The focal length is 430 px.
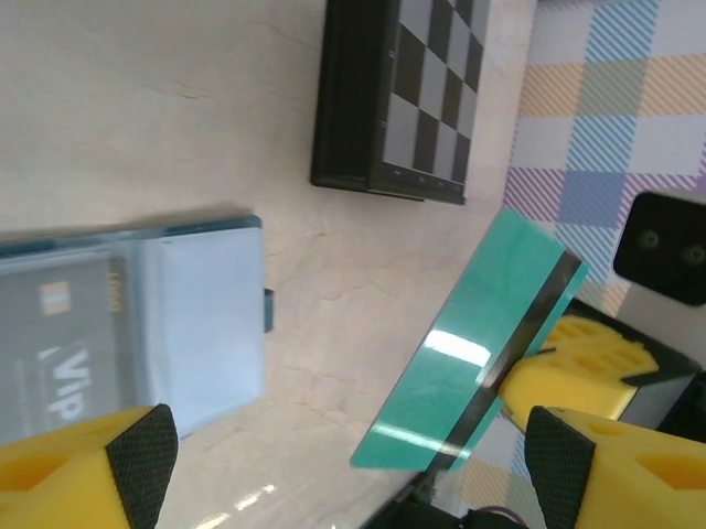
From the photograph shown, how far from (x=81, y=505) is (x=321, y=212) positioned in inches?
9.23

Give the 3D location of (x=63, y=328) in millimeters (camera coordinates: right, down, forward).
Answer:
(-99, 22, 150)

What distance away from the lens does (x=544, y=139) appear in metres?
0.731

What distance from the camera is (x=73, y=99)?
0.492 feet

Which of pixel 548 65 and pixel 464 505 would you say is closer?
pixel 548 65

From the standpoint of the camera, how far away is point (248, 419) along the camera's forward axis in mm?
258

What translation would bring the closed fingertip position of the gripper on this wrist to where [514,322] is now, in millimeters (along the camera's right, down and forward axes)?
(51, -18, 41)

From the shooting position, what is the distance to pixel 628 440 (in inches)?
2.85

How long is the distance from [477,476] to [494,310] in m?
0.773

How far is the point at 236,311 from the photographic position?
0.704ft

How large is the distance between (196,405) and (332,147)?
162 millimetres

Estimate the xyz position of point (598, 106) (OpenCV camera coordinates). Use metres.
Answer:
(0.404, -0.256, 0.688)

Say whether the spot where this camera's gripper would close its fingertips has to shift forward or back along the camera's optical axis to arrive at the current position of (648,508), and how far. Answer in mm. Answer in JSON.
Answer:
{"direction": "back", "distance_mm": 35}

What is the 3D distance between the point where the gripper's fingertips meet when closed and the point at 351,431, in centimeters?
30.3

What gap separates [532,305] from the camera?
5.25 inches

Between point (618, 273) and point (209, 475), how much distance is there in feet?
0.764

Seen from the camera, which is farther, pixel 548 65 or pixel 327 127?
pixel 548 65

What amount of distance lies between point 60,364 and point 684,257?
0.242 metres

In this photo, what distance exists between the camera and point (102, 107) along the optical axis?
0.159m

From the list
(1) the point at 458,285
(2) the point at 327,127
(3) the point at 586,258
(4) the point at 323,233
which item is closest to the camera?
(1) the point at 458,285

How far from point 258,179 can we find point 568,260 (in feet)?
0.524

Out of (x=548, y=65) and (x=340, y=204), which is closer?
(x=340, y=204)

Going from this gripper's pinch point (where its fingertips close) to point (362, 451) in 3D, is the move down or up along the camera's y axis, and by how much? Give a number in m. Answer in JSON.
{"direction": "down", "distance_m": 0.019}

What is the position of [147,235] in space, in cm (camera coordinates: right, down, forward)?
(-8.2, -1.3, 17.7)

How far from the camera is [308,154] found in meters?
0.264

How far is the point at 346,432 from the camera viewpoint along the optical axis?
37.0 cm

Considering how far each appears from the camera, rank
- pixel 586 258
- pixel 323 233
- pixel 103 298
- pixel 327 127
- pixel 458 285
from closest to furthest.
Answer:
1. pixel 458 285
2. pixel 103 298
3. pixel 327 127
4. pixel 323 233
5. pixel 586 258
